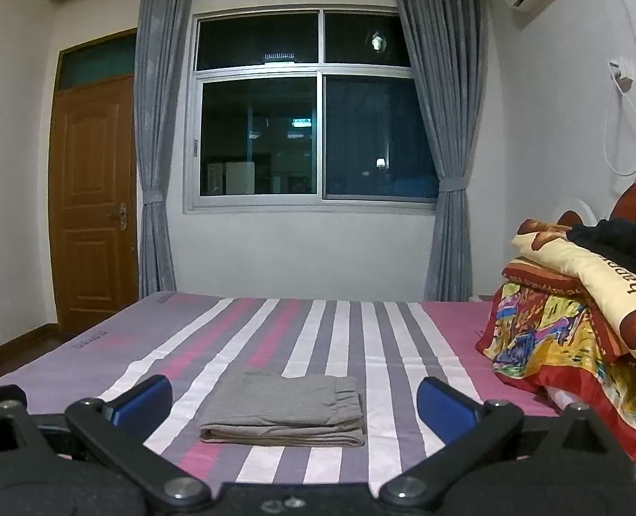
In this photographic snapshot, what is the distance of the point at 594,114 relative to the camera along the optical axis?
3.848ft

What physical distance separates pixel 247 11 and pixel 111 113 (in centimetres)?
114.3

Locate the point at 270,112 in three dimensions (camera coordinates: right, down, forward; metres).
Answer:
(-0.295, -0.943, 2.251)

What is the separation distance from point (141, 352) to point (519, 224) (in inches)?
82.60

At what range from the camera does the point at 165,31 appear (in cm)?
194.2

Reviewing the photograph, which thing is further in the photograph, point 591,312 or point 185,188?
point 185,188

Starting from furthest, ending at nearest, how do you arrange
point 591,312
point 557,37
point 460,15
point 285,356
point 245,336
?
1. point 460,15
2. point 557,37
3. point 245,336
4. point 285,356
5. point 591,312

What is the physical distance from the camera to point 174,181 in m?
2.218

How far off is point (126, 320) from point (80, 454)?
52.10 inches

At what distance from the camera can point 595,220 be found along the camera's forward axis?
4.027 feet

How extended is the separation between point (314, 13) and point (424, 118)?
3.434ft

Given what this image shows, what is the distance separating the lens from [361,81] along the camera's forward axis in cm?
222.1

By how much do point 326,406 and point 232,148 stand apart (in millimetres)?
1984

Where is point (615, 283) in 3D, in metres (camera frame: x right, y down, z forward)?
(0.606, 0.035, 0.578)

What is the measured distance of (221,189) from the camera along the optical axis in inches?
90.25

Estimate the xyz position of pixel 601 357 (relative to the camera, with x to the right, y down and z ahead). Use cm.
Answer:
(58.3, 18.6, 57.9)

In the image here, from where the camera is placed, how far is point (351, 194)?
7.563 ft

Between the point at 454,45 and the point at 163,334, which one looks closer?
the point at 163,334

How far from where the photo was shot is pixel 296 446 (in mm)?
587

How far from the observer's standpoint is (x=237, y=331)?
1.175m

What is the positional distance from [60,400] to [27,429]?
82.6cm

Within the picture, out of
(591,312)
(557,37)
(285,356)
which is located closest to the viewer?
(591,312)

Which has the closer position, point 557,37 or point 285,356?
point 285,356
